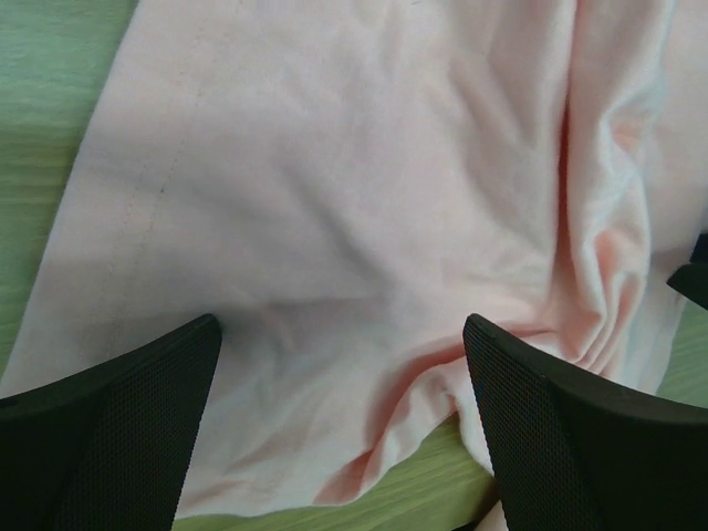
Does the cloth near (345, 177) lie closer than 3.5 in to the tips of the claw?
yep
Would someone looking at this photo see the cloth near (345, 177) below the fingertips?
nope
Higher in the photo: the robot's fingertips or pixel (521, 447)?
the robot's fingertips
